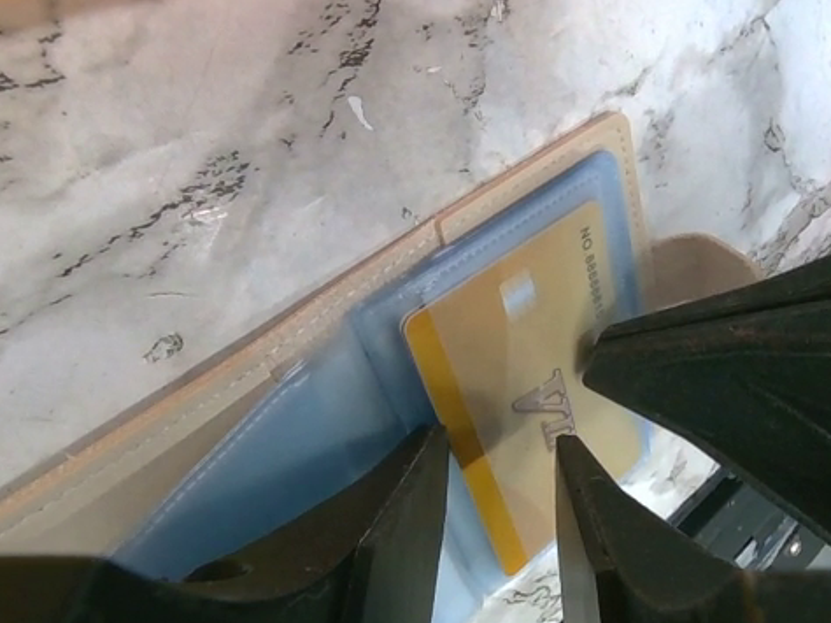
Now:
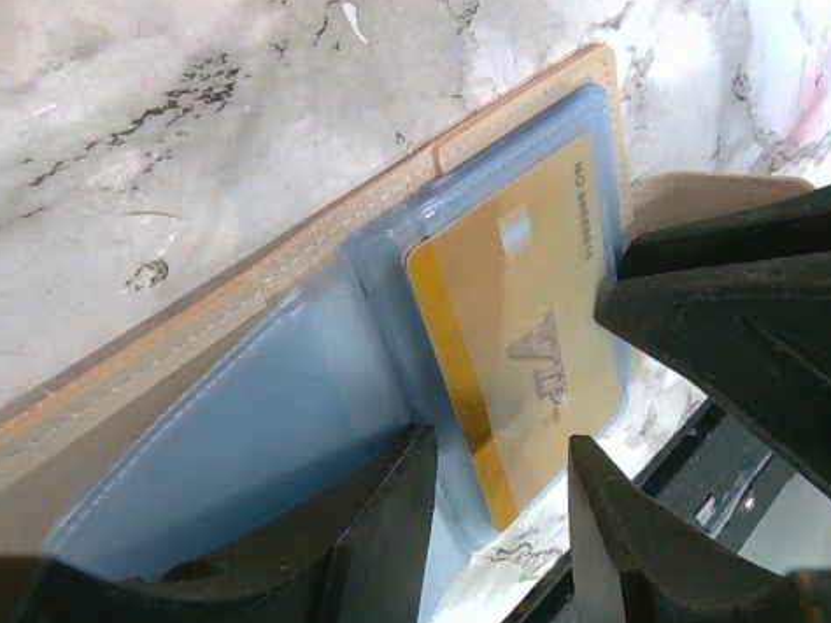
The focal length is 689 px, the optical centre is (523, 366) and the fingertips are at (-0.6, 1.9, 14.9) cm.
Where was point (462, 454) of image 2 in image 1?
[468, 502]
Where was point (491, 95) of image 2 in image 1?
[499, 167]
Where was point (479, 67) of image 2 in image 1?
[486, 142]
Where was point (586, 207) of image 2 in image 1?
[595, 269]
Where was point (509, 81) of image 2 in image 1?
[518, 153]
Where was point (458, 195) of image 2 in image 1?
[454, 265]
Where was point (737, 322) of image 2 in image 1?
[728, 379]
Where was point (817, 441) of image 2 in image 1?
[826, 497]
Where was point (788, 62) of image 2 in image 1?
[827, 110]
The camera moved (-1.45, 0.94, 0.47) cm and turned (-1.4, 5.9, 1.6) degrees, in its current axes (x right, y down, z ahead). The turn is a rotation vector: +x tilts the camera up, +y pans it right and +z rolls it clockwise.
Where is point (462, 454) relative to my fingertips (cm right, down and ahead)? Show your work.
In image 1: (468, 502)
Lens distortion: small
Without the rotation = (468, 502) rotated by (1.4, -5.9, -1.6) degrees = (400, 489)
Disparity in x = 400 - 462 = -62 px
Pixels from centre = 400 - 523 = -123 px
Depth = (focal length * move right - pixels from centre * move ahead) / disparity = (689 * (-1.45) - (-123) * 0.47) / (-62) = (-999.05 - (-57.81)) / (-62) = -941.24 / (-62) = 15.2 cm
Right of the camera = (x - centre x) * depth / focal length = (462 - 523) * 15.2 / 689 = -1.3 cm
Down from the camera = (y - centre y) * depth / focal length = (454 - 366) * 15.2 / 689 = 1.9 cm
Offset = (right, down, depth) - fingertips = (-1.3, 1.9, 15.2) - (-0.6, 1.9, 14.9) = (-0.7, 0.0, 0.3) cm
Is that point where the fingertips would close? yes
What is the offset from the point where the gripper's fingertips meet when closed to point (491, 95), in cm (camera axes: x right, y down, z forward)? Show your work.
In image 1: (499, 167)
Lens distortion: small
Without the rotation = (499, 167) rotated by (1.4, -5.9, -1.6) degrees = (421, 148)
Disparity in x = 421 - 491 = -70 px
Pixels from centre = 421 - 523 = -102 px
Depth = (focal length * move right - pixels from centre * move ahead) / disparity = (689 * (-1.45) - (-102) * 0.47) / (-70) = (-999.05 - (-47.94)) / (-70) = -951.11 / (-70) = 13.6 cm
Right of the camera = (x - centre x) * depth / focal length = (491 - 523) * 13.6 / 689 = -0.6 cm
Down from the camera = (y - centre y) * depth / focal length = (95 - 366) * 13.6 / 689 = -5.3 cm
Offset = (right, down, depth) - fingertips = (-0.6, -5.3, 13.6) - (-0.6, 1.9, 14.9) = (0.0, -7.2, -1.3) cm
Is that point where the fingertips would close? no
